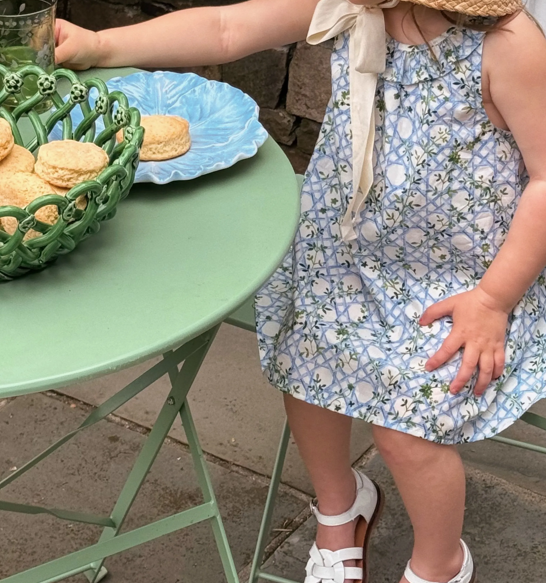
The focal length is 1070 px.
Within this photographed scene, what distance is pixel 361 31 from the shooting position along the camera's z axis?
151 cm

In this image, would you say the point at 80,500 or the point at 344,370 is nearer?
the point at 344,370

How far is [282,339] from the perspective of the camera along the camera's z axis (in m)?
1.70

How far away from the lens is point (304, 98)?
299 cm

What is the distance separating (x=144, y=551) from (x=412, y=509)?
2.04 feet

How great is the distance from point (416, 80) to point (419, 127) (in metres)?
0.07

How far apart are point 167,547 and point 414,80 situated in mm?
1040

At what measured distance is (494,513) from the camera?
2162 millimetres

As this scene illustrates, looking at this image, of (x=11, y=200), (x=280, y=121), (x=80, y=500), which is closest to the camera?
(x=11, y=200)

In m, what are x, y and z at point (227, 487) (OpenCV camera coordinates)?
(-0.09, 0.40, 2.22)

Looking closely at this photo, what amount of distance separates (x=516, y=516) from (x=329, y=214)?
82cm

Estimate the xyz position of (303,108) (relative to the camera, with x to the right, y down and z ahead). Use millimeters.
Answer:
(87, -517, 3010)

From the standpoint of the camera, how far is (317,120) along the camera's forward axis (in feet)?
9.88

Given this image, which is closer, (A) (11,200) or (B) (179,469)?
(A) (11,200)

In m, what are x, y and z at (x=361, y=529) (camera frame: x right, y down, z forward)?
(0.16, 0.42, 1.91)

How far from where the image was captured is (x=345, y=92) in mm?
1620

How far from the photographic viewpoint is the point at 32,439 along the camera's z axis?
2.34 m

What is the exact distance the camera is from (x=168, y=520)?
1.56 meters

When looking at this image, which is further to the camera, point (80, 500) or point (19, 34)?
point (80, 500)

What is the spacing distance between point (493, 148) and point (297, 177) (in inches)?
12.5

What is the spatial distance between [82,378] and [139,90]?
0.62 metres

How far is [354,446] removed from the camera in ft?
7.62

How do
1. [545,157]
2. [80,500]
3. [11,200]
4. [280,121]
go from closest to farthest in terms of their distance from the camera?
[11,200] → [545,157] → [80,500] → [280,121]
